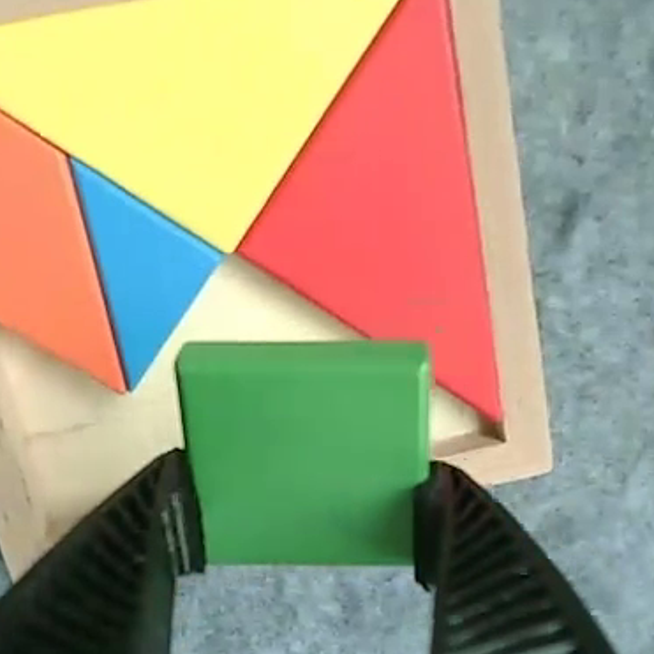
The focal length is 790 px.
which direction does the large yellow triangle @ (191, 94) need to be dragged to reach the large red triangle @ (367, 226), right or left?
right
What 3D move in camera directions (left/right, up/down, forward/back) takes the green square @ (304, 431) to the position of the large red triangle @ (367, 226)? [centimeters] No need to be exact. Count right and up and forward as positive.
1, 4, 4
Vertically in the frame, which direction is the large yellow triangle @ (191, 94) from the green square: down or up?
up
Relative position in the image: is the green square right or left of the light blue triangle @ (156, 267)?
right
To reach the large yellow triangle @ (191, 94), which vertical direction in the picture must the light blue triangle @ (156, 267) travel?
up
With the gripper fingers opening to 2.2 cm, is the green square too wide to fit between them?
yes
